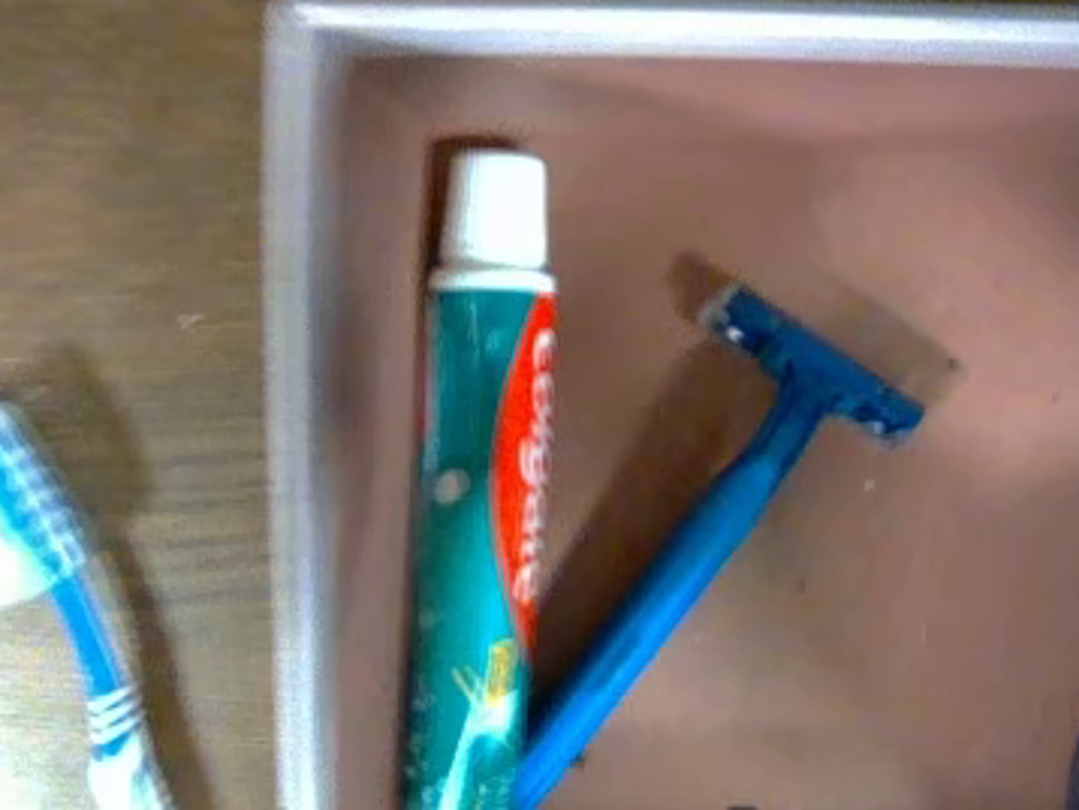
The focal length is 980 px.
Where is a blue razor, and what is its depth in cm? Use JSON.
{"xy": [827, 383], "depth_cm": 18.1}
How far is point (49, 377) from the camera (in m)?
0.194
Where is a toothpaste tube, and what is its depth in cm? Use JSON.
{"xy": [492, 287], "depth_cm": 16.9}
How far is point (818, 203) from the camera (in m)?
0.178
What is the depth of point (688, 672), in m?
0.201
